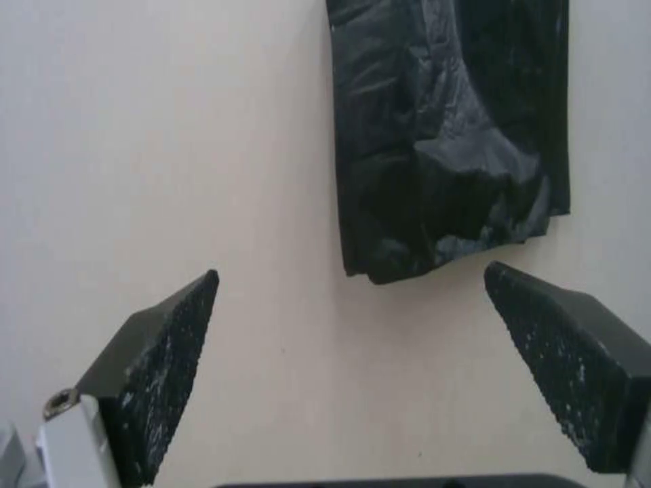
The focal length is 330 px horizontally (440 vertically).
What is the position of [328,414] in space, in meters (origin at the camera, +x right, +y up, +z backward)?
(0.006, -0.192, -0.505)

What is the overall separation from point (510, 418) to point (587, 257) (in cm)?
21.6

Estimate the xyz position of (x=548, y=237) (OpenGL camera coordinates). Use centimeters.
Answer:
(32.0, 1.1, -46.6)

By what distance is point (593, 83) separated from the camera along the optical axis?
0.43 metres

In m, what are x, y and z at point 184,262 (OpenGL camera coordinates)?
(-0.205, -0.017, -0.481)

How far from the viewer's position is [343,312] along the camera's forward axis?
48.0 centimetres

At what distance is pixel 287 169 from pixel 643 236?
51.3 centimetres

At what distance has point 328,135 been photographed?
454 mm

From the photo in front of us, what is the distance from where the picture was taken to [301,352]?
1.602 ft

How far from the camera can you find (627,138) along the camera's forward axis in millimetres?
444

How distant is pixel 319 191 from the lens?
0.47m

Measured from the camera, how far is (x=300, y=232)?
0.47 meters

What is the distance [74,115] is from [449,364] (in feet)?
1.97

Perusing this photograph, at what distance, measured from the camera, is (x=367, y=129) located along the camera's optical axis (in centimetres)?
38.0

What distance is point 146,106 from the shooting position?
0.45m

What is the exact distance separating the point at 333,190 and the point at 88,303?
1.278 feet

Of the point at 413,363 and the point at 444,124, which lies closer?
the point at 444,124

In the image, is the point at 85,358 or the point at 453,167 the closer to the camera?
the point at 453,167

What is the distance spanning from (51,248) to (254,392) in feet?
1.11

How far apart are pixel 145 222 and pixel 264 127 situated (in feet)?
0.67
